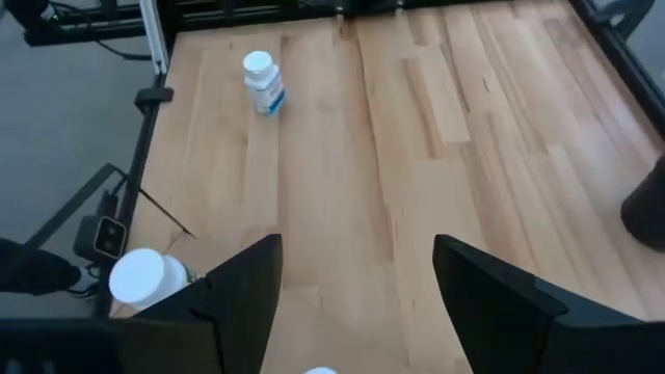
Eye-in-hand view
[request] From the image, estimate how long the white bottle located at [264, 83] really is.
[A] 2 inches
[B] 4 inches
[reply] [B]
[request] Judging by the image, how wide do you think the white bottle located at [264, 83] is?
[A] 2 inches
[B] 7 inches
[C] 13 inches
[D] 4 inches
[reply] [A]
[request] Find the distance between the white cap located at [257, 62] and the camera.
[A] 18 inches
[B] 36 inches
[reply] [A]
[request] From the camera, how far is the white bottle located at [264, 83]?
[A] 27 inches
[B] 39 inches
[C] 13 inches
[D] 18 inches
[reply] [D]
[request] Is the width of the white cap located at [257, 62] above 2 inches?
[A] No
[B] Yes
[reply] [A]
